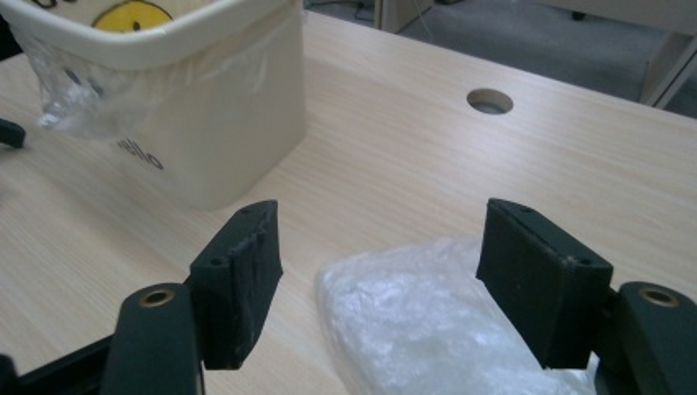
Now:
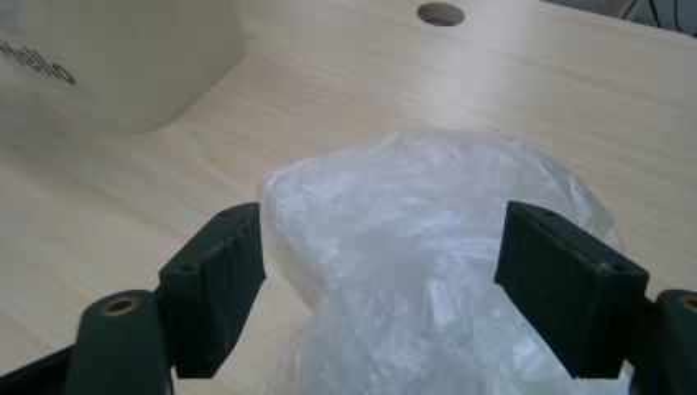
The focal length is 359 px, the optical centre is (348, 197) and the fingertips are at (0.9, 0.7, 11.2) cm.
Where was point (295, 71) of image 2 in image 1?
[351, 155]
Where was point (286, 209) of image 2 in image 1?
[343, 307]
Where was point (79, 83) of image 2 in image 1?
[166, 168]
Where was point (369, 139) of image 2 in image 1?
[419, 231]
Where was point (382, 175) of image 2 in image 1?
[434, 280]
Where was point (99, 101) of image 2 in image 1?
[181, 184]
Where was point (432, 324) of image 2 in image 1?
out of view
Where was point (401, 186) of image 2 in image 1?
[453, 296]
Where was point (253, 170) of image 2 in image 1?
[311, 257]
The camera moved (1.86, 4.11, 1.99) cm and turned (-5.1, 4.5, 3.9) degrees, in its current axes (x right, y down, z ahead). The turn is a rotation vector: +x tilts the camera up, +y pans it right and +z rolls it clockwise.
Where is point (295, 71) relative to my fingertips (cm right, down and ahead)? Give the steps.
Same point in image 1: (351, 155)
Lens distortion: small
With the camera's turn undone = (351, 155) rotated by (5.1, -4.5, -3.9) degrees = (319, 123)
Disparity in y = 123 − 71 = 52 px
Pixels from centre = 123 − 197 = -74 px
Depth = (focal length × move down − pixels from centre × move ahead) / disparity = (359 × 4.11 − (-74) × 1.99) / 52 = (1475.49 − (-147.26)) / 52 = 1622.75 / 52 = 31.2 cm
Right of the camera = (x − centre x) × depth / focal length = (295 − 348) × 31.2 / 359 = -4.6 cm
Down from the camera = (y − centre y) × depth / focal length = (71 − 197) × 31.2 / 359 = -11.0 cm
From the fingertips = (right, down, depth) − fingertips = (-4.6, -11.0, 31.2) − (0.9, 0.7, 11.2) = (-5.5, -11.7, 20.0) cm
Between the fingers? no
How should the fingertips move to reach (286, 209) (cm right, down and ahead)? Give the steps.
Same point in image 1: (343, 307)
Lens distortion: small
With the camera's turn undone = (343, 307) rotated by (5.1, -4.5, -3.9) degrees = (321, 274)
Disparity in y = 274 − 209 = 65 px
Pixels from centre = 274 − 197 = 77 px
Depth = (focal length × move down − pixels from centre × move ahead) / disparity = (359 × 4.11 − 77 × 1.99) / 65 = (1475.49 − 153.23) / 65 = 1322.26 / 65 = 20.3 cm
Right of the camera = (x − centre x) × depth / focal length = (286 − 348) × 20.3 / 359 = -3.5 cm
Down from the camera = (y − centre y) × depth / focal length = (209 − 197) × 20.3 / 359 = 0.7 cm
From the fingertips = (right, down, depth) − fingertips = (-3.5, 0.7, 20.3) − (0.9, 0.7, 11.2) = (-4.4, 0.0, 9.1) cm
Between the fingers? no
